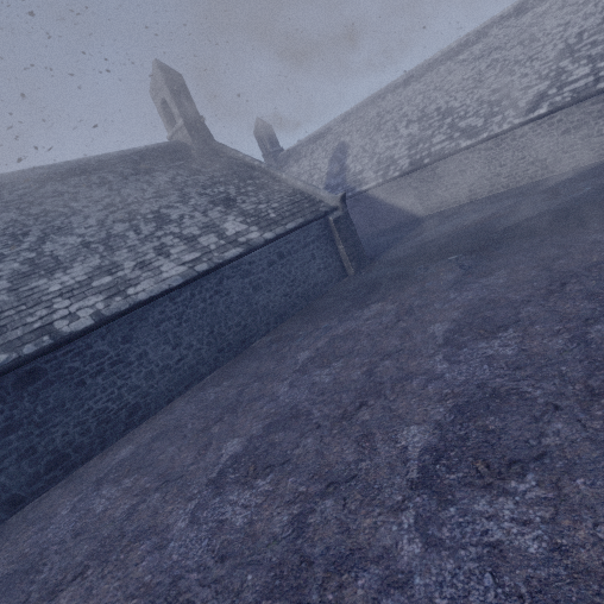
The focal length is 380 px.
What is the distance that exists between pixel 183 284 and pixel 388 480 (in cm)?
808

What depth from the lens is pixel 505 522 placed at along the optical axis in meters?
3.76

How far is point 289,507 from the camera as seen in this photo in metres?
5.04

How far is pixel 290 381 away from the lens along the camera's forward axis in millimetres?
8627

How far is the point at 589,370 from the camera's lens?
204 inches

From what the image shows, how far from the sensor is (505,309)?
25.1 feet

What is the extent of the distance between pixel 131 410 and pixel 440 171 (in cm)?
1973

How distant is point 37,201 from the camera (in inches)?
497

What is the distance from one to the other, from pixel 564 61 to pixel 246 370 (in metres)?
20.2

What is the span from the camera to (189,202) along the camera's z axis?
14215 millimetres

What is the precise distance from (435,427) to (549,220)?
969 centimetres

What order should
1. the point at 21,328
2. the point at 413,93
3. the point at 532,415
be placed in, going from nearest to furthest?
the point at 532,415 → the point at 21,328 → the point at 413,93

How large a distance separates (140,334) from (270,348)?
3648 mm

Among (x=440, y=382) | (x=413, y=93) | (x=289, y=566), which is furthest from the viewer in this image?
(x=413, y=93)

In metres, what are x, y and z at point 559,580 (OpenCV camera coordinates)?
(1.95, 2.11, 3.18)

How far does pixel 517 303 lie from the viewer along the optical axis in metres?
7.67

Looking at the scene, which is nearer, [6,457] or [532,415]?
[532,415]

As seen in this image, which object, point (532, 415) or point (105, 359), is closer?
point (532, 415)

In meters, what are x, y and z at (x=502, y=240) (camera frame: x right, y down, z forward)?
(6.14, -1.93, 11.95)

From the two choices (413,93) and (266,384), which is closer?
(266,384)

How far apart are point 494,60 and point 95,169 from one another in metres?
21.7

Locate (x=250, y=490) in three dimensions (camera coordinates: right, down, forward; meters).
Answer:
(-0.76, 2.69, 5.66)

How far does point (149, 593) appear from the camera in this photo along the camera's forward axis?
4644 mm
